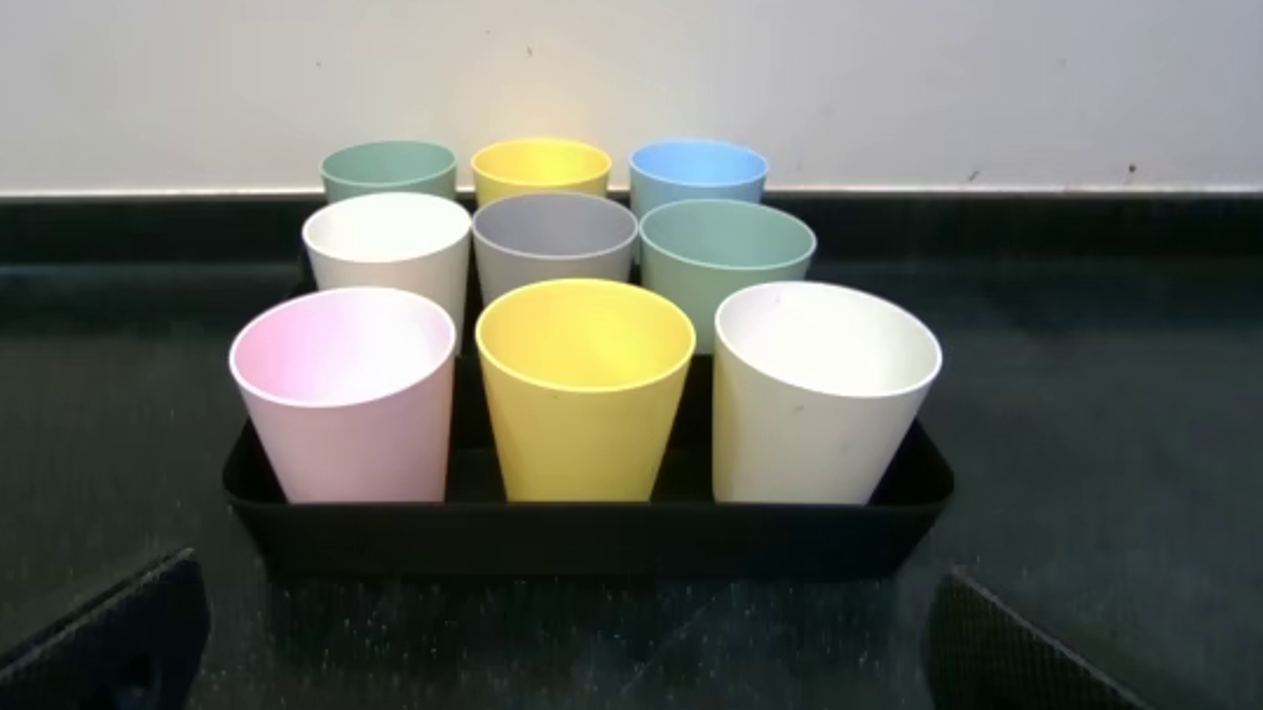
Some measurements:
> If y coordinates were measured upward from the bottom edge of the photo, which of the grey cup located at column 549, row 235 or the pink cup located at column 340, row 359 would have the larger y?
the grey cup
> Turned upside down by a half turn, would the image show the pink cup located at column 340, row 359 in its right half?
yes
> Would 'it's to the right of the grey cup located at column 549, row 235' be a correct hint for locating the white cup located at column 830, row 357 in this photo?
yes
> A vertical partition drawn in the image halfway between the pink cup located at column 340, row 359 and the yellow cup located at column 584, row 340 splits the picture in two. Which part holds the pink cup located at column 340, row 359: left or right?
left
